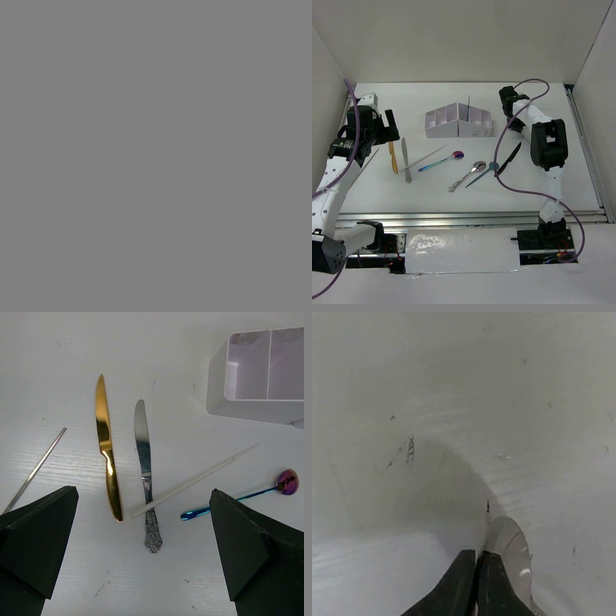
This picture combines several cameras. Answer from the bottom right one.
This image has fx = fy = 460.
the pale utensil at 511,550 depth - 17.1 cm.
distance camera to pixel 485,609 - 9.2 cm.
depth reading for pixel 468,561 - 13.0 cm.
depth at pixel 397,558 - 15.9 cm.
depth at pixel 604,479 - 17.3 cm.
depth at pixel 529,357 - 14.7 cm.
